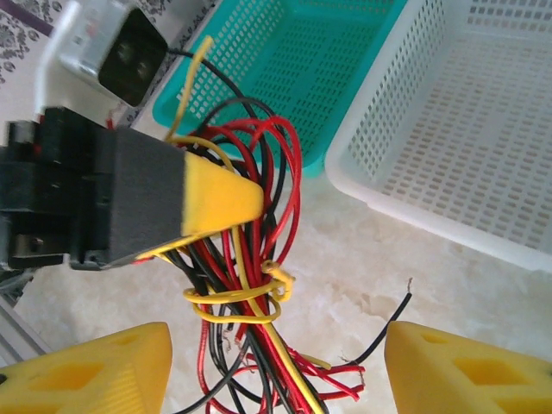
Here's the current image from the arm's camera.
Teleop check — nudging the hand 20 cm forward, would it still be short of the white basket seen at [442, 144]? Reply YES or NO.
YES.
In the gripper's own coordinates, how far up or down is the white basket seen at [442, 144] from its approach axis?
Down: 3.5 cm.
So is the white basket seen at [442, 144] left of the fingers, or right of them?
Right.
